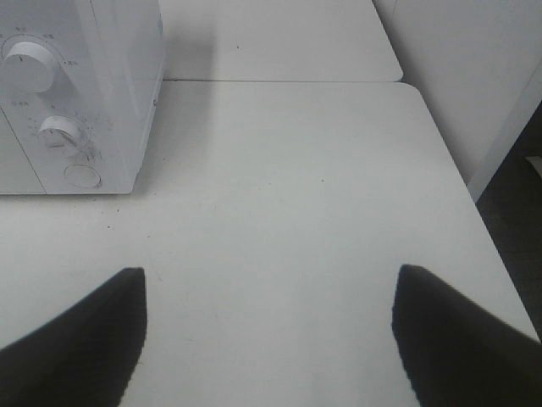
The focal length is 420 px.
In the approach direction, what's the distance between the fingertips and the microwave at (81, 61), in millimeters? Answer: 265 millimeters
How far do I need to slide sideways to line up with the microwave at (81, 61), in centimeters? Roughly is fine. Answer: left 15 centimeters
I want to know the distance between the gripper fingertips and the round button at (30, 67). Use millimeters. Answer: 311 millimeters
